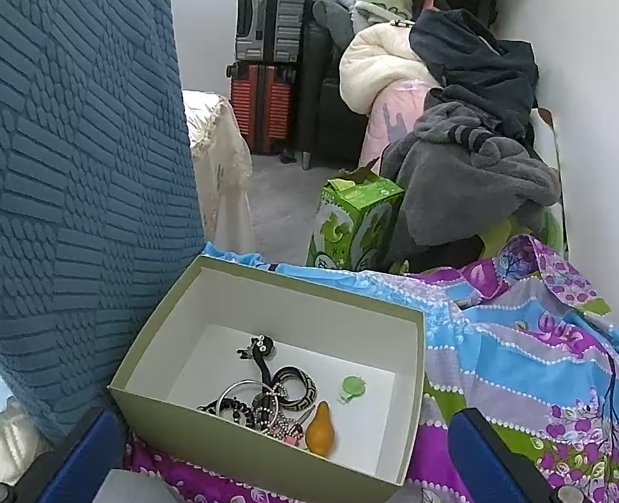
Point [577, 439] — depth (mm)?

About 376 mm.

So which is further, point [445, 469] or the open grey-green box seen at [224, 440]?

Point [445, 469].

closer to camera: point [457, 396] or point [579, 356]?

Point [457, 396].

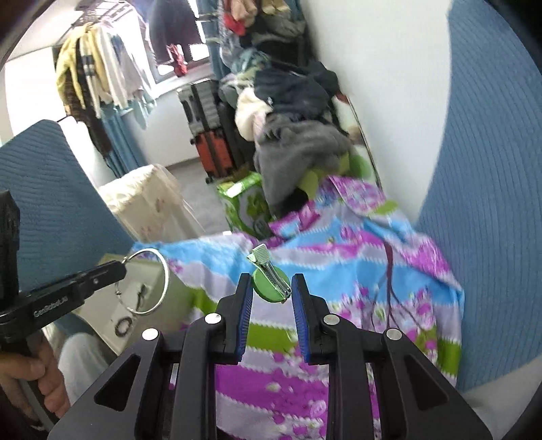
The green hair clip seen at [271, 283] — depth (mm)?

About 123 mm.

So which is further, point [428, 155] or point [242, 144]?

Point [242, 144].

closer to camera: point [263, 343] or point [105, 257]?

Point [263, 343].

